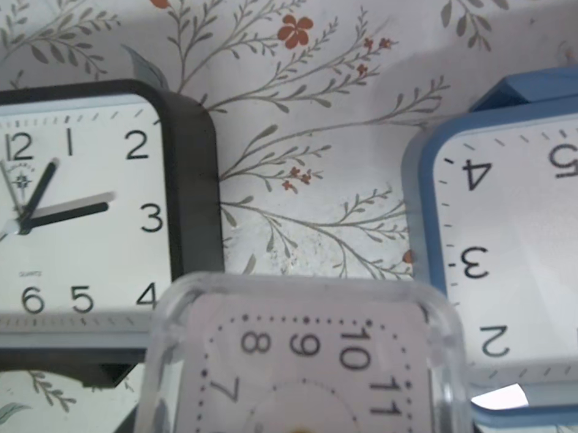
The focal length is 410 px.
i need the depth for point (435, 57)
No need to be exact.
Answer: 17cm
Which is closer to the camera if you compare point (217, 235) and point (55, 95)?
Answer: point (55, 95)
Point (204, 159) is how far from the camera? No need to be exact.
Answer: 17cm
